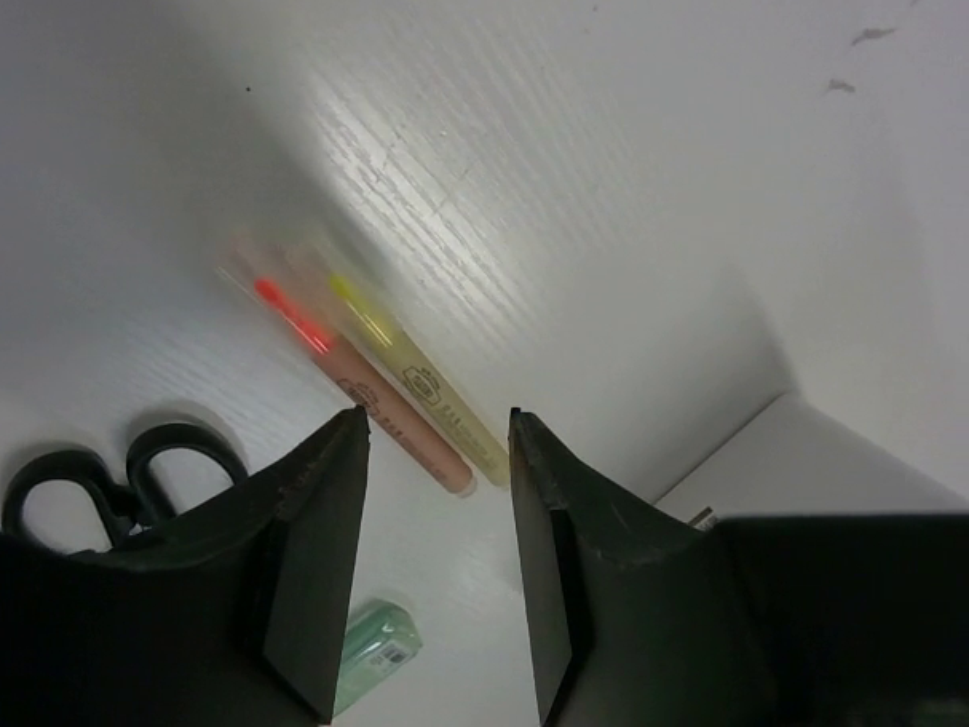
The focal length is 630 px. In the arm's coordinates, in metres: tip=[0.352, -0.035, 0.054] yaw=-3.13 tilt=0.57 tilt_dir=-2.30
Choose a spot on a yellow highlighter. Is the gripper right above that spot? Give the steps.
Yellow highlighter: at (388, 342)
Spot straight below the gripper: (384, 350)
Error right in the picture ~ 0.002 m
Error up in the picture ~ 0.002 m
Picture right, in the arm's axes = (cos(yaw), sin(yaw)) = (cos(-3.13), sin(-3.13)) = (-1.000, -0.012)
Picture up, in the arm's axes = (-sin(yaw), cos(yaw)) = (0.012, -1.000)
Move = error right * picture right + error up * picture up = 0.002 * (-1.000, -0.012) + 0.002 * (0.012, -1.000) = (-0.002, -0.002) m
New position = tip + move = (0.352, -0.035) + (-0.002, -0.002) = (0.350, -0.037) m
Length of the move = sqrt((-0.002)**2 + (-0.002)**2) = 0.003 m
Lined up (within 0.02 m)? 0.003 < 0.02, so yes
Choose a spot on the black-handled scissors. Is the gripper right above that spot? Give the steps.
Black-handled scissors: at (141, 504)
Spot straight below the gripper: (384, 350)
Error right in the picture ~ -0.073 m
Error up in the picture ~ -0.036 m
Picture right, in the arm's axes = (cos(yaw), sin(yaw)) = (cos(-3.13), sin(-3.13)) = (-1.000, -0.012)
Picture up, in the arm's axes = (-sin(yaw), cos(yaw)) = (0.012, -1.000)
Move = error right * picture right + error up * picture up = -0.073 * (-1.000, -0.012) + (-0.036) * (0.012, -1.000) = (0.073, 0.037) m
New position = tip + move = (0.352, -0.035) + (0.073, 0.037) = (0.425, 0.002) m
Length of the move = sqrt(0.073**2 + 0.037**2) = 0.082 m
Lined up (within 0.02 m)? 0.082 >= 0.02, so no
